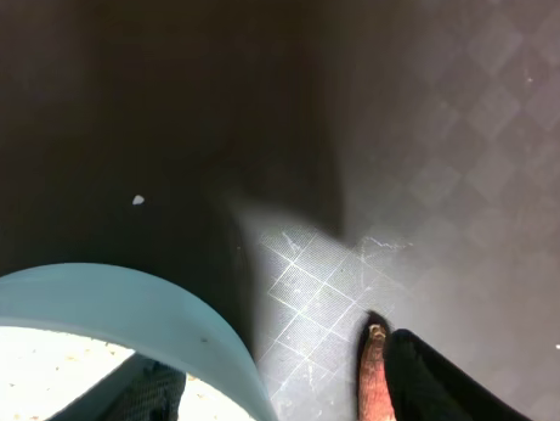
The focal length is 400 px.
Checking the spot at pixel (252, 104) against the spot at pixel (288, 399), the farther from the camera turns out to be the spot at pixel (288, 399).
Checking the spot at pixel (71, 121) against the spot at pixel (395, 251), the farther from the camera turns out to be the spot at pixel (395, 251).
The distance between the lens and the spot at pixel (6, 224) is 10.7 centimeters.
